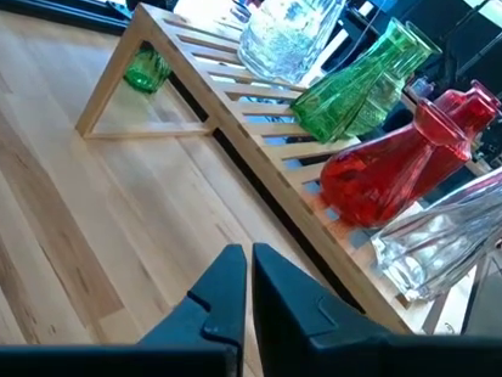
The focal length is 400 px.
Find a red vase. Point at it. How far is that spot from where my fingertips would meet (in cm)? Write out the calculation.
Where the fingertips would meet: at (248, 261), depth ~ 10.9 cm
Red vase: at (371, 174), depth ~ 30.0 cm
Ahead = object depth - fingertip depth = 30.0 - 10.9 = 19.1 cm
Right of the fingertips ~ 11.2 cm
Down from the fingertips ~ -3.4 cm
Distance = sqrt(ahead**2 + right**2 + down**2) = sqrt(19.1**2 + 11.2**2 + (-3.4)**2) = 22.4 cm
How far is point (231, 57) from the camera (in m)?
0.426
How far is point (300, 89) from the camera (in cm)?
47.5
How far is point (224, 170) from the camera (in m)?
0.606
